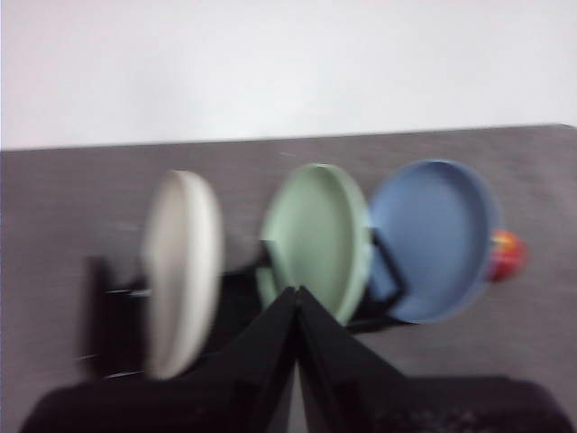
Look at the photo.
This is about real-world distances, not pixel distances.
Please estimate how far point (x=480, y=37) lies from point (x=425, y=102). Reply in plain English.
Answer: 14.6 centimetres or so.
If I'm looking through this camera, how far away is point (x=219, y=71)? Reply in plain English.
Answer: 67.1 centimetres from the camera.
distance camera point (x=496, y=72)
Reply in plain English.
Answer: 82.7 centimetres or so.
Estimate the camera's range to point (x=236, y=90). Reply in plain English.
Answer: Close to 70.2 centimetres.
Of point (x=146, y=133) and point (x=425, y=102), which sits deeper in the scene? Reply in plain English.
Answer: Point (x=425, y=102) is further.
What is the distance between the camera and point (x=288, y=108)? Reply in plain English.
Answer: I'd estimate 75.5 centimetres.
